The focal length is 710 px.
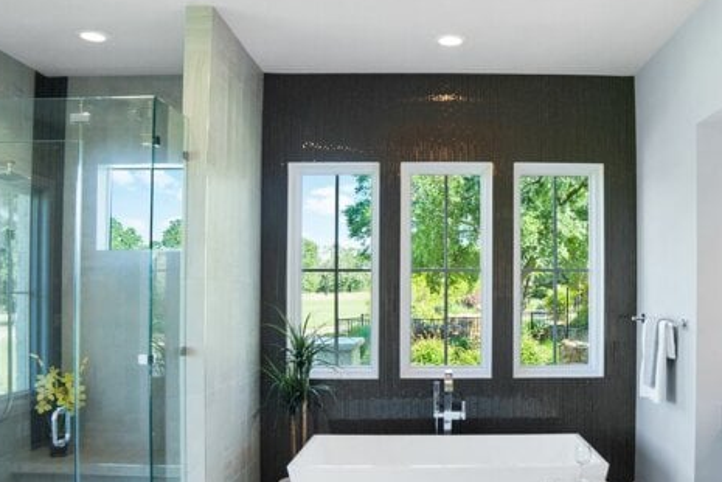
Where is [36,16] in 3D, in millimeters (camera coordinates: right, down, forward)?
(-1589, -1110, 3868)

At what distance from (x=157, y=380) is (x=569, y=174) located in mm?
2756

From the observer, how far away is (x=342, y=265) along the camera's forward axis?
181 inches

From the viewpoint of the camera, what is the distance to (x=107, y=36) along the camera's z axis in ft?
13.5

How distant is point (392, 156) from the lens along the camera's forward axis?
179 inches

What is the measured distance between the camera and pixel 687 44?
3.48m

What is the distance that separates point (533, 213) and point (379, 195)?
1.00 m

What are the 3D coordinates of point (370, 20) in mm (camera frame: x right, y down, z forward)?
(76, -1108, 3692)

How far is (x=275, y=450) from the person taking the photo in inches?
178

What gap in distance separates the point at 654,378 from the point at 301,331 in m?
2.17

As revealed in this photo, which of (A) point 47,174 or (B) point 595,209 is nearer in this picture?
(A) point 47,174

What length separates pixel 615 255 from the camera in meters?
4.35

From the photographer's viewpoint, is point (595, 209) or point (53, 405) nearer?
point (53, 405)

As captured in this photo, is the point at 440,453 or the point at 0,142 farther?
the point at 440,453

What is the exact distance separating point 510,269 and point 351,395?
129 cm

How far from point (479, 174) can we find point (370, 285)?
997 mm

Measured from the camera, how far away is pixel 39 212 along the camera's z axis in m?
3.42

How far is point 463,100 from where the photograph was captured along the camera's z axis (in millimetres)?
4521

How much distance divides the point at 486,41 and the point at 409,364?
2006mm

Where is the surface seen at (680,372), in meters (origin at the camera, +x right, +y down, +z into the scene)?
(1.71, 0.70, 3.53)

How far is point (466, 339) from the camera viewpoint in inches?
176
